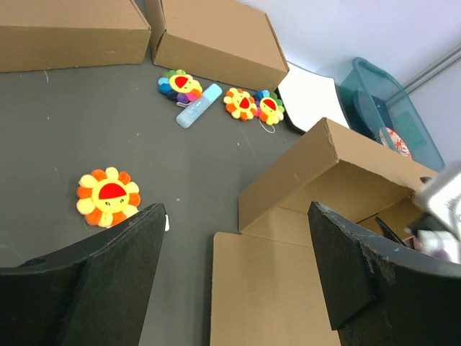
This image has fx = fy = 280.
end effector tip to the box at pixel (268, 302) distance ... 26.8 centimeters
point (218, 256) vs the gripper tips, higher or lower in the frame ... Lower
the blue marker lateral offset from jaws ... 7.6 centimeters to the left
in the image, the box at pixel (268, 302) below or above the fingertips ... Below
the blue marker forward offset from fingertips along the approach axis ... 25.6 centimeters
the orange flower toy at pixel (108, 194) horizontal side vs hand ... Left
